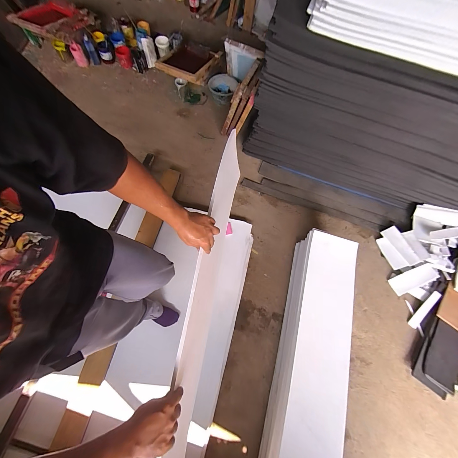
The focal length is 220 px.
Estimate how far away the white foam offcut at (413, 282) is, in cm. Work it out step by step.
Edges: (392, 289), (437, 269)
Actual span: about 32.7 cm
Span in pixels = sqrt((437 - 392)^2 + (289 - 269)^2) = 49 px
Distance = focal length * actual span / span in pixels = 220 * 32.7 / 49 = 146.8 cm
